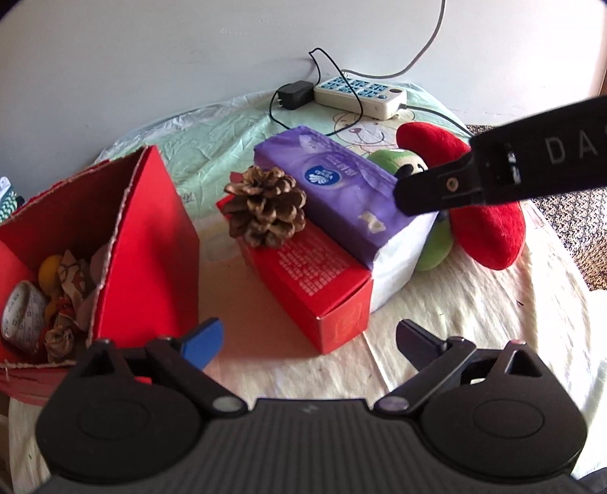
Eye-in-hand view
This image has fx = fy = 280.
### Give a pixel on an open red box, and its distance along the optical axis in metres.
99,243, 0.246 m

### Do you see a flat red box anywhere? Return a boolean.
True

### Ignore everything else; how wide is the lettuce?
This photo doesn't show any lettuce.

